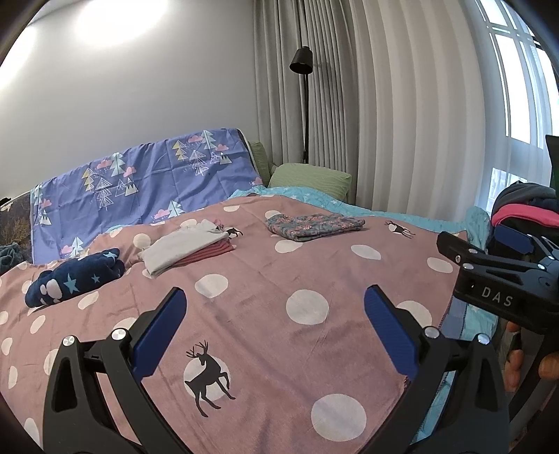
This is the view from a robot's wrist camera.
depth reading for the pink dotted blanket at (x=265, y=279) ... 38.0cm
blue tree-print sheet pixel ... (x=140, y=188)
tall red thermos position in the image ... No tall red thermos in this image
farther from camera (the spot at (x=377, y=243) vs the spot at (x=195, y=57)) ... The spot at (x=195, y=57)
the spot at (x=203, y=263) to the spot at (x=342, y=59) dist ... 111.2cm
